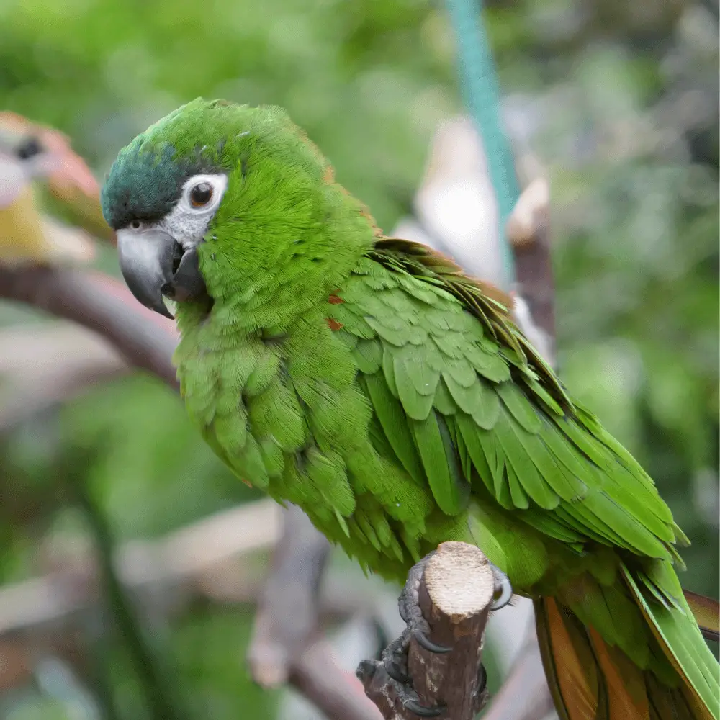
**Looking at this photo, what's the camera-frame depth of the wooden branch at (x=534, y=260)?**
37 centimeters

